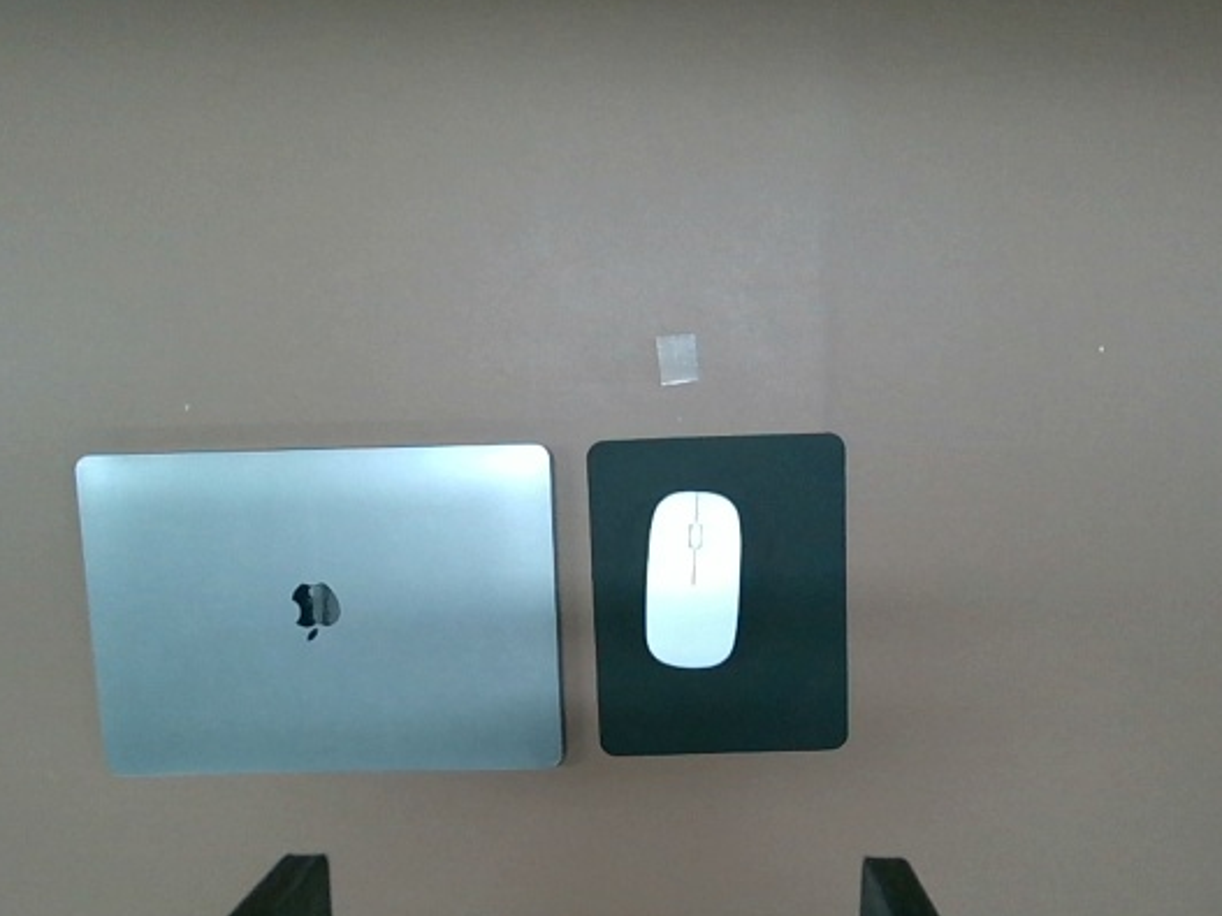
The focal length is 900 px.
**Question:** Suppose the camera faces due south. Is the mouse on the west or east side of the laptop?
A: east
B: west
**Answer:** B

**Question:** After rotating this photo by 360 degrees, is the mouse to the left or right of the laptop?
A: left
B: right
**Answer:** B

